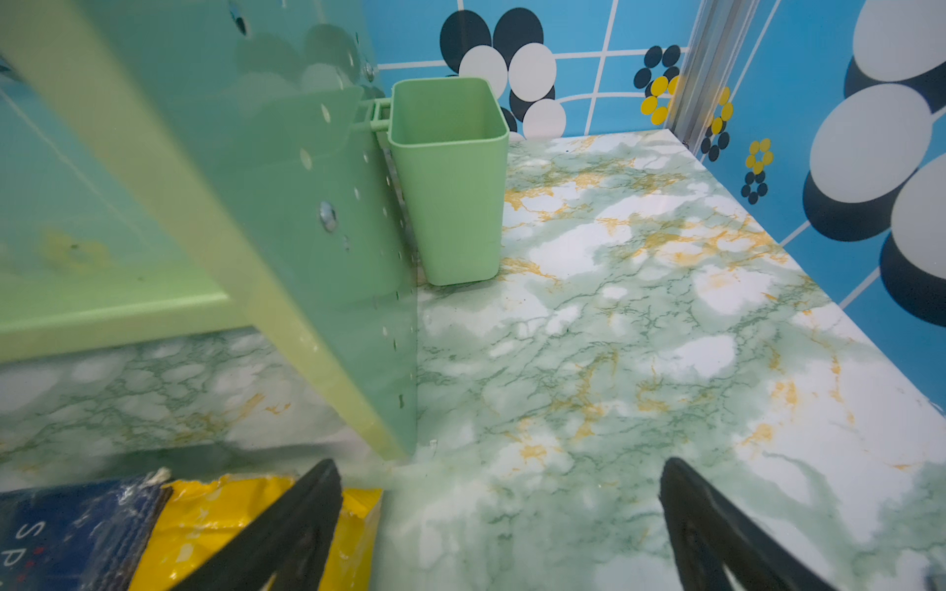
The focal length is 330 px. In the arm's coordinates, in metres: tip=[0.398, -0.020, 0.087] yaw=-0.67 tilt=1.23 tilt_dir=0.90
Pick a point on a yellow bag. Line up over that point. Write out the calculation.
Yellow bag: pixel (208, 511)
Going straight down, the gripper lands at: (499, 530)
Error right in the image ≈ -0.115 m
Error up in the image ≈ 0.002 m
Image right, in the arm's axes = (cos(yaw), sin(yaw)) = (cos(-0.67), sin(-0.67)) = (0.784, -0.621)
Image up, in the arm's axes = (-sin(yaw), cos(yaw)) = (0.621, 0.784)
Move = error right × image right + error up × image up = -0.115 × (0.784, -0.621) + 0.002 × (0.621, 0.784) = (-0.089, 0.073) m
Goal = tip + move = (0.398, -0.020) + (-0.089, 0.073) = (0.309, 0.053) m
Distance to move = √((-0.089)² + 0.073²) = 0.115 m
Lined up before moving (within 0.02 m)? 0.115 ≥ 0.02, so no
